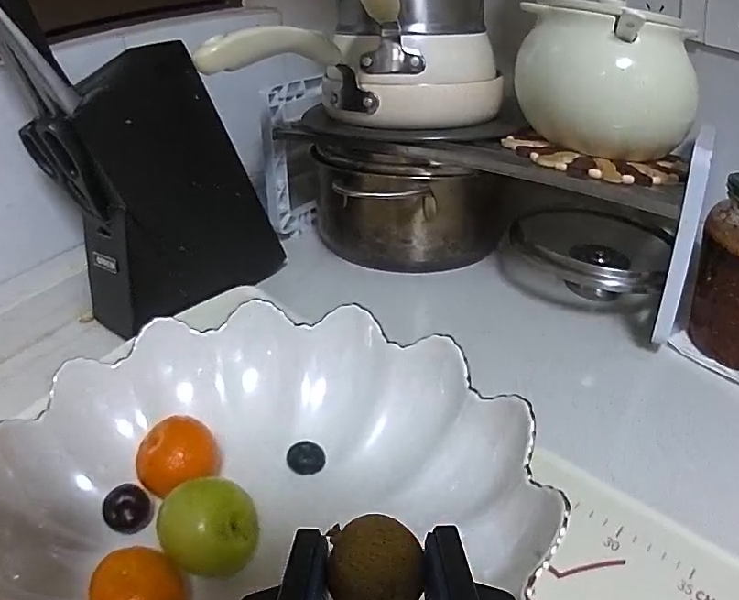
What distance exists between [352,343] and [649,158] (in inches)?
11.52

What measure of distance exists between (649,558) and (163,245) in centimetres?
40.0

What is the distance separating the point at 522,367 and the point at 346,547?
1.056 ft

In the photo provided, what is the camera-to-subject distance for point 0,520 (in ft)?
0.74

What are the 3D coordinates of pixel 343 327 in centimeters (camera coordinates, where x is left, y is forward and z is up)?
(1.5, 33.5, -1.6)

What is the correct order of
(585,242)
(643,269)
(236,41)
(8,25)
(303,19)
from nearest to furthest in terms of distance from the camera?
(8,25), (236,41), (643,269), (585,242), (303,19)

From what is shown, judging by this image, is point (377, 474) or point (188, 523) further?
point (377, 474)

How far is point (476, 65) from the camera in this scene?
0.47 meters

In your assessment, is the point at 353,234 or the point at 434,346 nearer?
the point at 434,346

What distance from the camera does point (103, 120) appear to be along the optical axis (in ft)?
1.16

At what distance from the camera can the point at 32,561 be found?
227mm

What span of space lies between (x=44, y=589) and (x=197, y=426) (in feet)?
0.40

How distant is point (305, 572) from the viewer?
9.2 centimetres

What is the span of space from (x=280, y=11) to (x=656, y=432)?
0.56 meters

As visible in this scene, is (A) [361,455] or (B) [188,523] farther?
(A) [361,455]

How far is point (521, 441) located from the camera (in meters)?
0.25

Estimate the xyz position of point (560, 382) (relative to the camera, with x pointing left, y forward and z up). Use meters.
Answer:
(-0.138, 0.389, -0.057)

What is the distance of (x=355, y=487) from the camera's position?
29.6 centimetres

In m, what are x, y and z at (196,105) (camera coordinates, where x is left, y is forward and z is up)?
(0.132, 0.407, 0.154)

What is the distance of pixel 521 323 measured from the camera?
0.46m

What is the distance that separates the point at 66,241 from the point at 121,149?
15.7 centimetres

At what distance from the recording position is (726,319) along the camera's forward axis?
379 millimetres

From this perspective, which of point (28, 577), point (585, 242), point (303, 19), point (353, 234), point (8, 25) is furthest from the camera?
point (303, 19)
